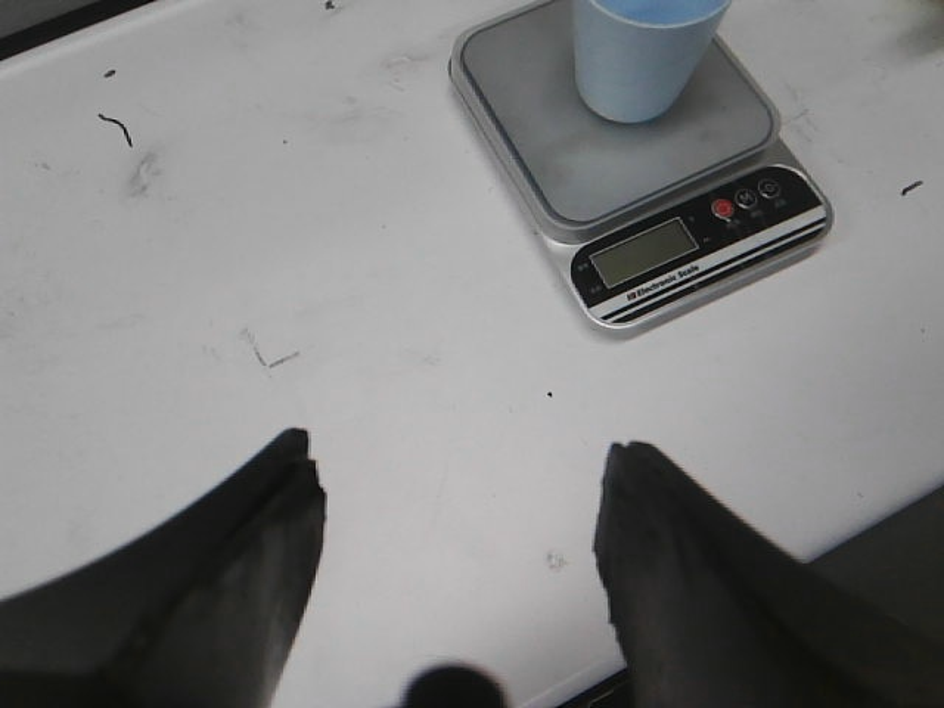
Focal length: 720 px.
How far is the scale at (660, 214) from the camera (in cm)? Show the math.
Physical size ≈ 14.5 cm
Edge pixels: (526, 205), (750, 78)
Size in pixels = √((750 − 526)² + (205 − 78)²) = 257 px
Distance = focal length × physical size / size in pixels = 720 × 14.5 / 257 = 40.6 cm
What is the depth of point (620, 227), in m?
0.385
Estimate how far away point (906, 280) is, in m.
0.391
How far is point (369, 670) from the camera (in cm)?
32.7
